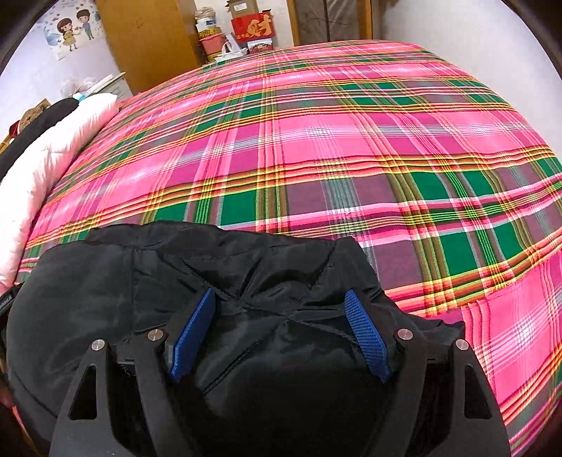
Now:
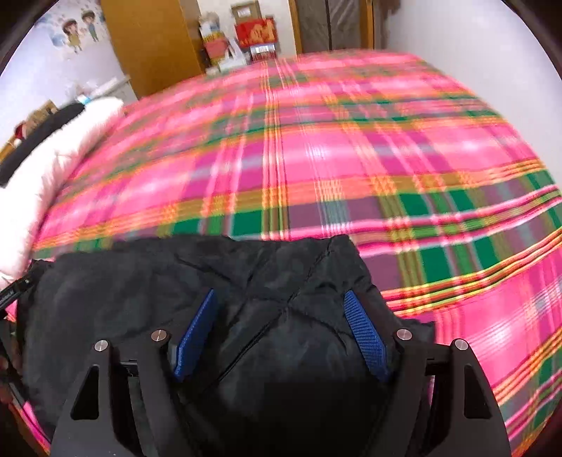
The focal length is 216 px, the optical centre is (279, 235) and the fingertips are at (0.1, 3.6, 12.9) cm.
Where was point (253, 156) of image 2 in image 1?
[247, 140]
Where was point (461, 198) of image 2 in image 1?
[477, 182]
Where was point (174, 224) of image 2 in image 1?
[160, 209]
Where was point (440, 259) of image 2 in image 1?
[462, 247]
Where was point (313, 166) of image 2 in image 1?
[314, 147]
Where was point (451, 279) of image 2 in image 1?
[478, 270]
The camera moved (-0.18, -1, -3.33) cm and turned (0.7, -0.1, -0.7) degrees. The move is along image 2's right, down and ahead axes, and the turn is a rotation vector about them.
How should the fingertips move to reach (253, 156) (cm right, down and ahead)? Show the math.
Match in image 1: (247, 140)
Lens distortion: too large to triangulate
Estimated depth ≈ 30.0 cm
Right of the camera ≈ -3.8 cm
Down from the camera ≈ -11.5 cm
From the fingertips = (right, down, depth) − fingertips = (-3.8, -11.5, 30.0) − (0.1, 3.6, 12.9) = (-3.9, -15.1, 17.1) cm
Between the fingers? no
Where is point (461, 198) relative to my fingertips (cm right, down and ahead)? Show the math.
Match in image 1: (477, 182)
Lens distortion: too large to triangulate
Estimated depth ≈ 19.8 cm
Right of the camera ≈ 22.9 cm
Down from the camera ≈ -4.7 cm
From the fingertips = (right, down, depth) − fingertips = (22.9, -4.7, 19.8) − (0.1, 3.6, 12.9) = (22.8, -8.3, 6.9) cm
Between the fingers? no
